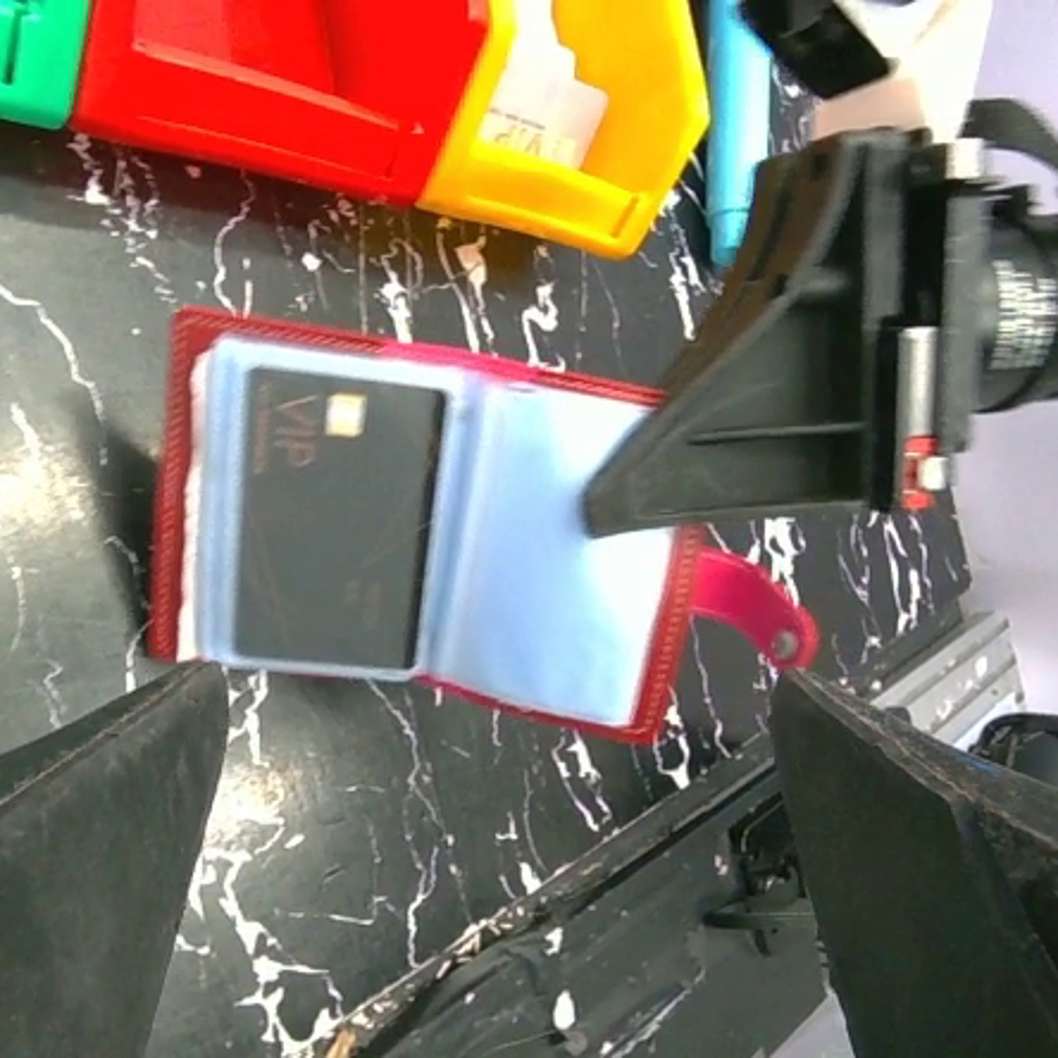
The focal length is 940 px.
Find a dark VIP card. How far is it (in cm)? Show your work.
Position in the image: (339, 475)
Edge pixels: (317, 664), (348, 380)
Span in pixels = √((348 - 317)² + (664 - 380)²) = 286 px
True span ≈ 8.2 cm
Distance from the camera = focal length · true span / span in pixels = 940 · 8.2 / 286 = 27.0 cm
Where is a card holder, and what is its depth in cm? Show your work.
Position in the image: (518, 613)
Edge pixels: (161, 477), (775, 586)
Span in pixels = √((775 - 161)² + (586 - 477)²) = 624 px
True span ≈ 17.6 cm
Distance from the camera = focal length · true span / span in pixels = 940 · 17.6 / 624 = 26.5 cm
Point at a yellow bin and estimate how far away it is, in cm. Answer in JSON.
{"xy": [635, 48], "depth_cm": 39.3}
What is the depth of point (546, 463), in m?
0.255
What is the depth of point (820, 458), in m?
0.267
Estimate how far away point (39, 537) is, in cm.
26.7
